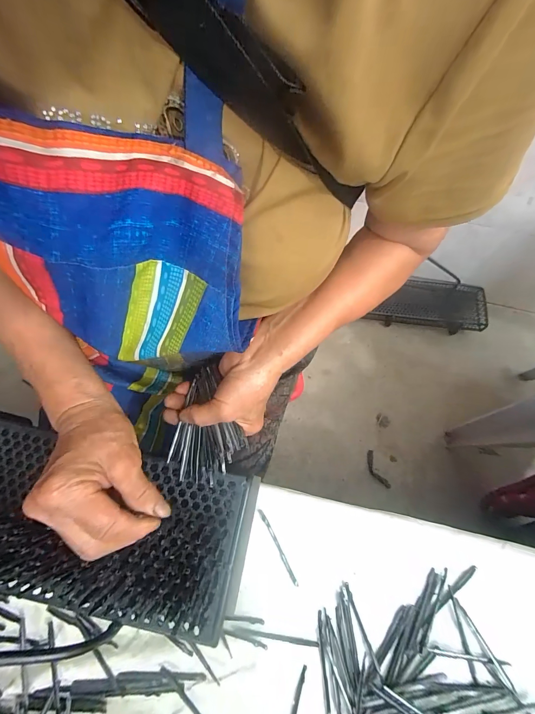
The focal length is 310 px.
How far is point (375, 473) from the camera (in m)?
0.898
